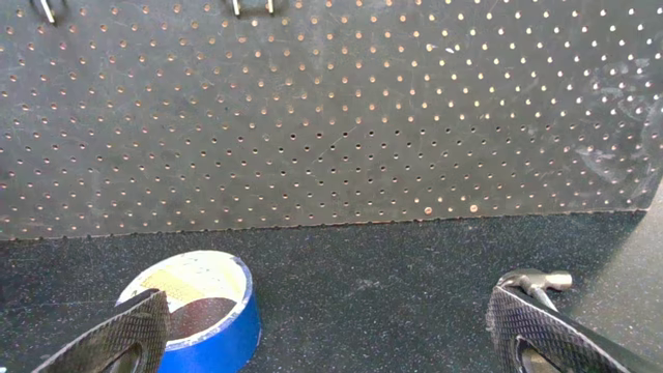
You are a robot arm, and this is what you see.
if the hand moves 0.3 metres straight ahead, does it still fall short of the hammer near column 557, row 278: Nope
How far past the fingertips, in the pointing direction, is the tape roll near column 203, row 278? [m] Roughly 0.140 metres
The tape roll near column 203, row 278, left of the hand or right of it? Left
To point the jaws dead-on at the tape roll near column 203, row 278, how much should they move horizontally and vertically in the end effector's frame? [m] 0.109 metres to the left, then 0.127 metres down
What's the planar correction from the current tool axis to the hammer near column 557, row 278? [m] 0.193 metres to the right, then 0.130 metres down
